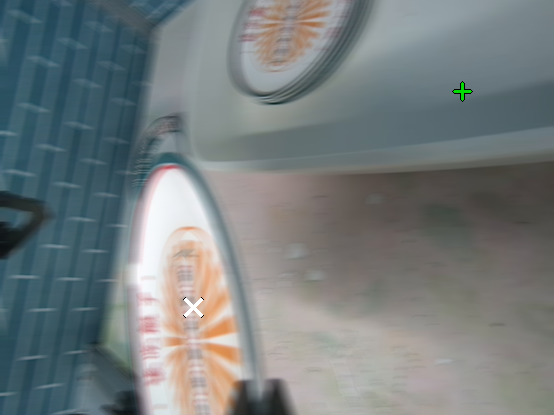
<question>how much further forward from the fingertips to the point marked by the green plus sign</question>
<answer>7.7 in.</answer>
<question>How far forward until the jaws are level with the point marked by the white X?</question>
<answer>2.6 in.</answer>
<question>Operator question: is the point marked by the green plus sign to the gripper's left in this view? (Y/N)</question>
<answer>N.</answer>
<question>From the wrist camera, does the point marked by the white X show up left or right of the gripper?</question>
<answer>Left.</answer>
